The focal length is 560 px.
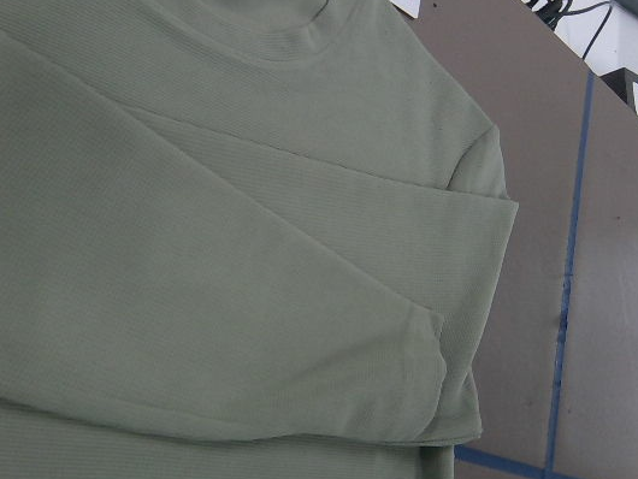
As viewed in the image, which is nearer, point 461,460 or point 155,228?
point 155,228

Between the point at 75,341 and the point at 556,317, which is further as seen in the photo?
the point at 556,317

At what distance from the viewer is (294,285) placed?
0.326 m

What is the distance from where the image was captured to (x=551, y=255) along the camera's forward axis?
1.623 feet

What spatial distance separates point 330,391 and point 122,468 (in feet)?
0.392

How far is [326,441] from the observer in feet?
1.074

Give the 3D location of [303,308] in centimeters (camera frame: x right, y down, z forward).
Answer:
(-0.9, 4.1, 32.7)

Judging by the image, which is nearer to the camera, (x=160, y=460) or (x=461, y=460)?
(x=160, y=460)

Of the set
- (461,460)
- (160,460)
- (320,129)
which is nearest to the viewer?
(160,460)

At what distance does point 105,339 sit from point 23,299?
1.57 inches

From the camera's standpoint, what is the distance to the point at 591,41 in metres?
0.799

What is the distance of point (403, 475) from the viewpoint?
0.357m

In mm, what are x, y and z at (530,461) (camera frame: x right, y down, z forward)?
(166, 175, 438)

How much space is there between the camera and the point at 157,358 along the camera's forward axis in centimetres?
27.1

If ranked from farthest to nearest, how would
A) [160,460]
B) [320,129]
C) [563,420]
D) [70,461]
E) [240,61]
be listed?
[563,420], [320,129], [240,61], [160,460], [70,461]

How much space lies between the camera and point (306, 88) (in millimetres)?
354

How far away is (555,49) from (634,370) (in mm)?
322

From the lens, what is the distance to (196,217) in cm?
29.6

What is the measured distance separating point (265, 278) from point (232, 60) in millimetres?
127

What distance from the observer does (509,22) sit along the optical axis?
1.652ft

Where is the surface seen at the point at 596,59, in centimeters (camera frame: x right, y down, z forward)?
(38.9, -25.2, 80.0)

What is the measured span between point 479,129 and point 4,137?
332 millimetres

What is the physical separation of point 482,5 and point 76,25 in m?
0.343
